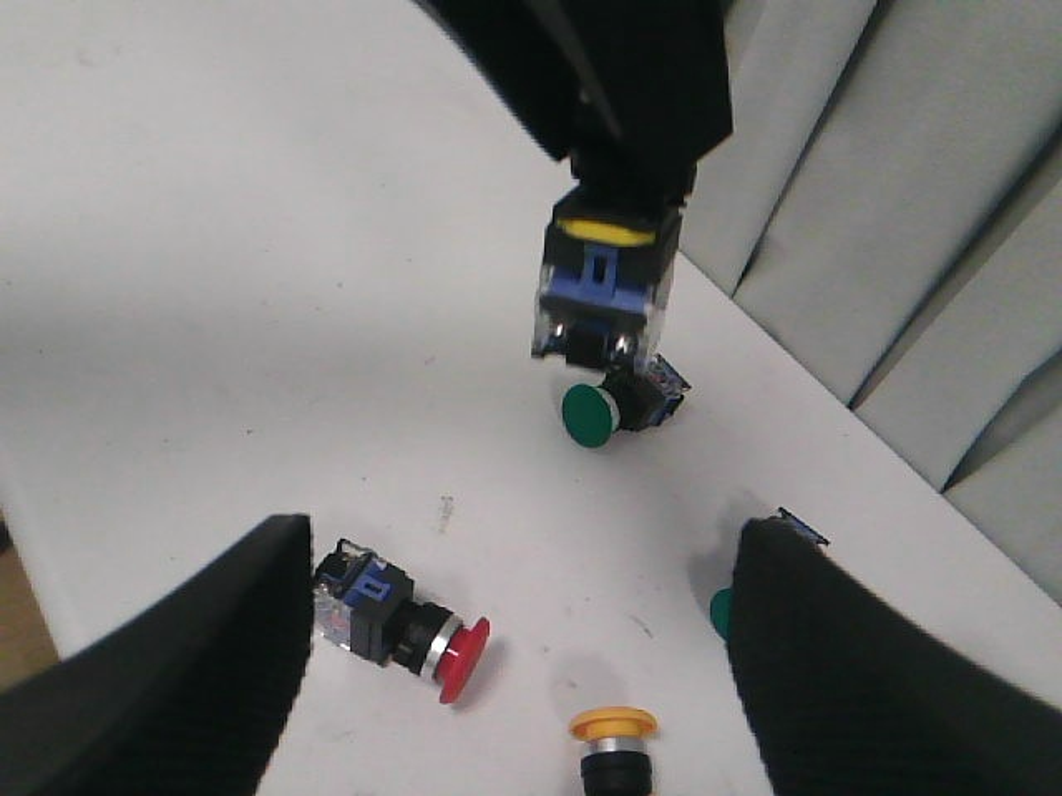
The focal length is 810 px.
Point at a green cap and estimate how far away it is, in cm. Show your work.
Position in the image: (588, 410)
Edges: (590, 387), (590, 446)
Size in pixels = 446 - 387 = 59 px
True size ≈ 3.6 cm
Depth = focal length × true size / size in pixels = 810 × 3.6 / 59 = 49.4 cm
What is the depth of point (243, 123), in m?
0.594
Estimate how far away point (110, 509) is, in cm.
38.2
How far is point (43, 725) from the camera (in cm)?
6.4
